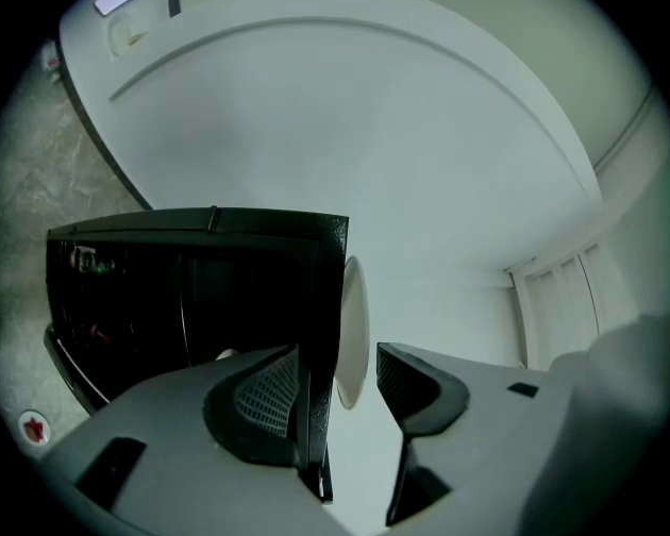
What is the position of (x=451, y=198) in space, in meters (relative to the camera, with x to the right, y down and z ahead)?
(0.465, -0.278, 0.525)

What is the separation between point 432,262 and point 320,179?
88.2 cm

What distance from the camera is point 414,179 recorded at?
0.482 metres

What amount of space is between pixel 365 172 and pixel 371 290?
621mm

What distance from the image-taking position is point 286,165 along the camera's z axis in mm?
471

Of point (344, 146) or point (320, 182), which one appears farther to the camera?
point (320, 182)

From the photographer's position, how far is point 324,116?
332 mm

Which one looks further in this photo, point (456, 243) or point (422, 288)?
point (422, 288)

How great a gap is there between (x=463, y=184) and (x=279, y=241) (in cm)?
68.3

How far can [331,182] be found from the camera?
52.9 cm

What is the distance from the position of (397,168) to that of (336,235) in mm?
502

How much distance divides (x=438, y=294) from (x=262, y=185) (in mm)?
1141

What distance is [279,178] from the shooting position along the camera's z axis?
0.512m

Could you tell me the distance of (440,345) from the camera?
0.809m

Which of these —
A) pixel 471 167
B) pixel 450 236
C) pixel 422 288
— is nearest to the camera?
pixel 471 167

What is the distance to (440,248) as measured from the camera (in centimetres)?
83.7

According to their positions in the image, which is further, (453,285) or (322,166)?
(453,285)

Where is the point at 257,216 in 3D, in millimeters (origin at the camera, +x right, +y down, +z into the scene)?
(-57, -38, 109)

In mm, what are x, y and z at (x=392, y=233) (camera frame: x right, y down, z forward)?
(286, -171, 755)

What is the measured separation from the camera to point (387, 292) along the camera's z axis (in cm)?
90.4

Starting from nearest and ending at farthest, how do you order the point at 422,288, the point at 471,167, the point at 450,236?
the point at 471,167, the point at 450,236, the point at 422,288

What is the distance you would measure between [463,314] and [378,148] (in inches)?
44.02

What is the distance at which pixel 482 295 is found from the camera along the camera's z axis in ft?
3.174
